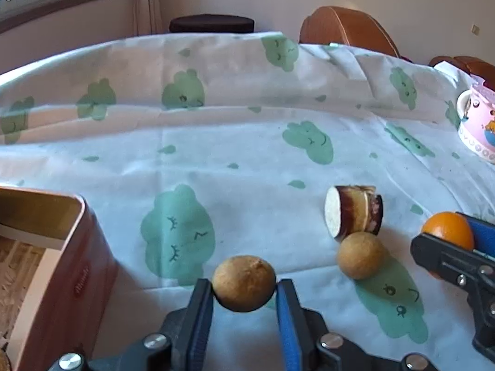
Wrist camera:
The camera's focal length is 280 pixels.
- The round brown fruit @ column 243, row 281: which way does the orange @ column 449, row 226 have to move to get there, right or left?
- left
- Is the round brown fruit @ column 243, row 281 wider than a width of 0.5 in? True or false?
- true
